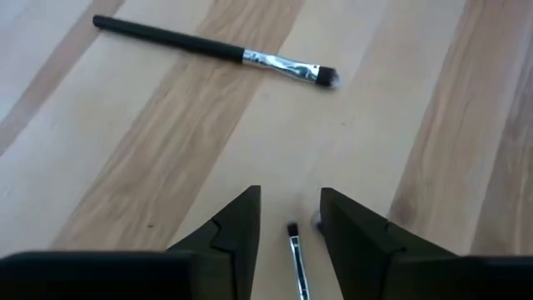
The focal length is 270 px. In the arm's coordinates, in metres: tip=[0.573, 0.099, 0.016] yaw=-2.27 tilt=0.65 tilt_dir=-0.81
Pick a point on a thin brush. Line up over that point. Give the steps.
Thin brush: at (296, 253)
Where the gripper would land: (284, 202)
Gap right in the picture ≈ 0.005 m
Gap up in the picture ≈ -0.023 m
Picture right, in the arm's axes = (cos(yaw), sin(yaw)) = (cos(-2.27), sin(-2.27)) = (-0.644, -0.765)
Picture up, in the arm's axes = (-sin(yaw), cos(yaw)) = (0.765, -0.644)
Move = gap right * picture right + gap up * picture up = 0.005 * (-0.644, -0.765) + (-0.023) * (0.765, -0.644) = (-0.021, 0.011) m
New position = tip + move = (0.573, 0.099) + (-0.021, 0.011) = (0.552, 0.110) m
Distance to move = sqrt((-0.021)^2 + 0.011^2) = 0.024 m
Lined up to begin with (within 0.02 m)? 0.024 >= 0.02, so no
